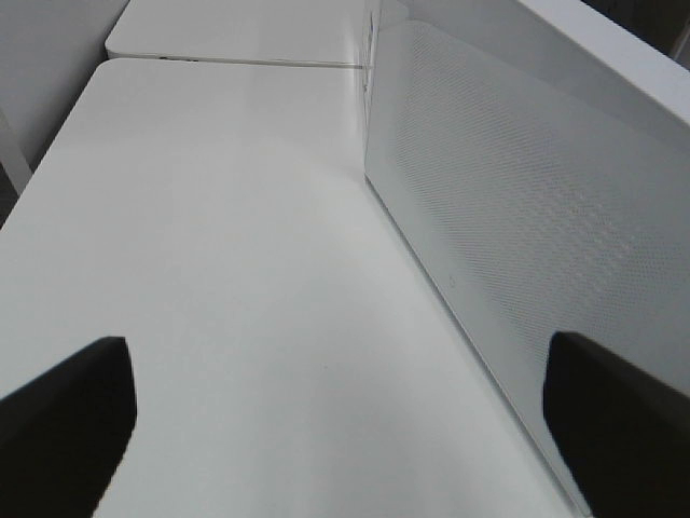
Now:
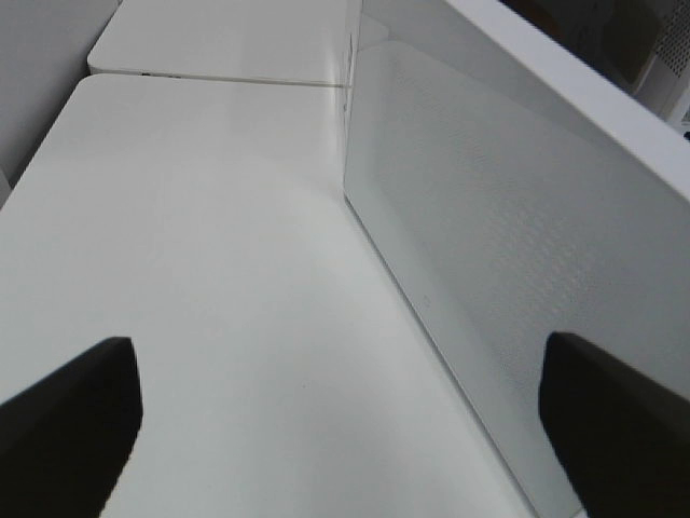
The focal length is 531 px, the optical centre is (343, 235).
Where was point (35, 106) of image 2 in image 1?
[53, 90]
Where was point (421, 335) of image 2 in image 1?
[447, 318]
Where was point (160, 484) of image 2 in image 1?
[182, 466]
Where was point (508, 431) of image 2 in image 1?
[540, 416]
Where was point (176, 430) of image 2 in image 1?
[198, 412]
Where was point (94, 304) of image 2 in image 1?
[114, 287]
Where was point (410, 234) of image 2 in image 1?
[435, 214]
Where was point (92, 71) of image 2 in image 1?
[109, 55]
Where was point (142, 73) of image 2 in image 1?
[160, 57]
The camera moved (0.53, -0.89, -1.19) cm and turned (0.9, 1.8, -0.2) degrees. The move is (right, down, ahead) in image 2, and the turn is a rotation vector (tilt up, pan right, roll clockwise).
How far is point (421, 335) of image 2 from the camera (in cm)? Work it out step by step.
In image 1: (447, 318)
Lens distortion: small
Corrected for the turn = (447, 318) rotated by (-0.9, -1.8, 0.2) degrees = (430, 326)
Parallax in x = 430 − 421 = 9 px, too small to triangulate
Depth by eye ≈ 43.3 cm
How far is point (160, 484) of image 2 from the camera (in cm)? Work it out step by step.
In image 1: (182, 466)
Lens distortion: small
Corrected for the turn = (182, 466) rotated by (-0.9, -1.8, 0.2) degrees = (162, 478)
Parallax in y = 478 − 484 = -6 px, too small to triangulate
Depth by eye ≈ 34.3 cm
